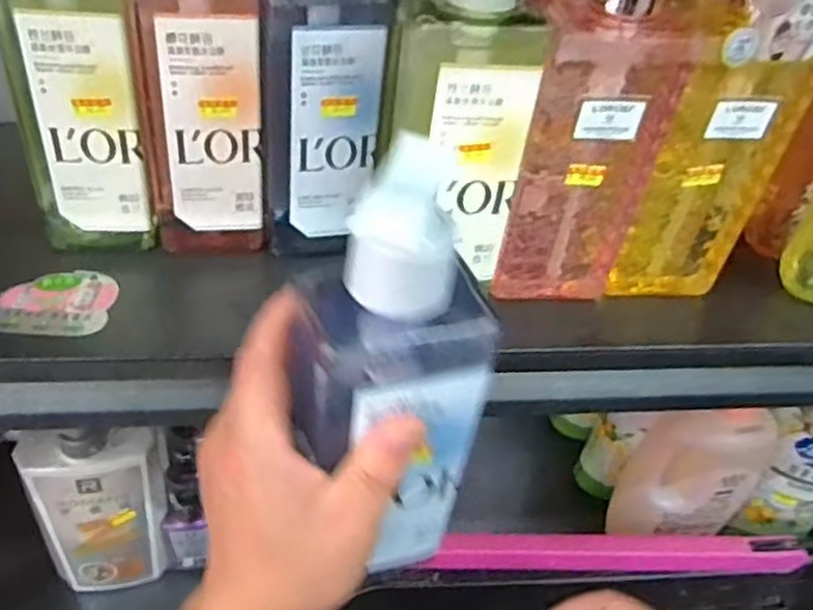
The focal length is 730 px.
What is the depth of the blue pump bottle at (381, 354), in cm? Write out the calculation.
Endpoints: (411, 135), (370, 571)
Actual span ≈ 17.6 cm
Span in the image = √((411 - 370)² + (571 - 135)²) = 438 px
Distance from the camera = focal length × actual span / span in the image = 730 × 17.6 / 438 = 29.3 cm
